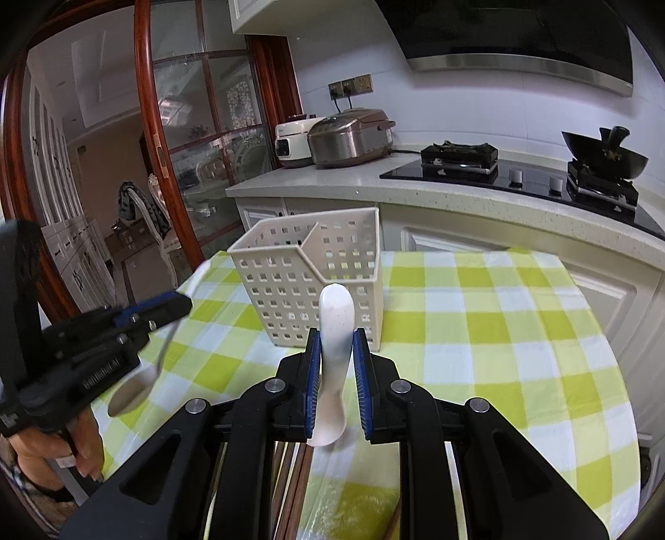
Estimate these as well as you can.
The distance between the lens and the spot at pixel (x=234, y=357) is 31.7 centimeters.
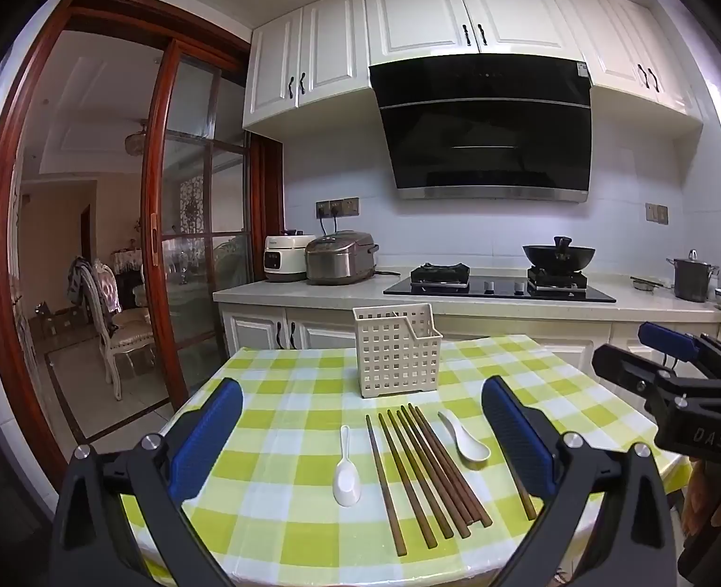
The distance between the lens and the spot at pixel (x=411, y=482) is 28.4 centimeters.
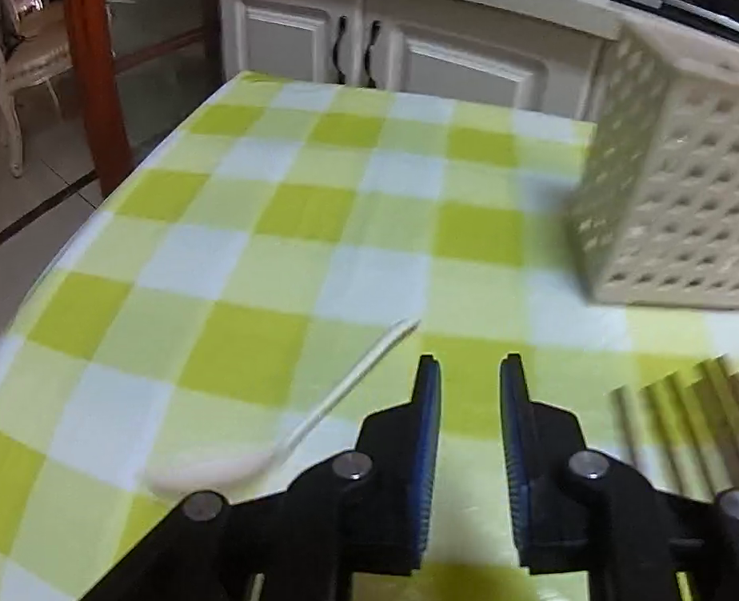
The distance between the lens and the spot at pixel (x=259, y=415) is 21.6 centimeters.
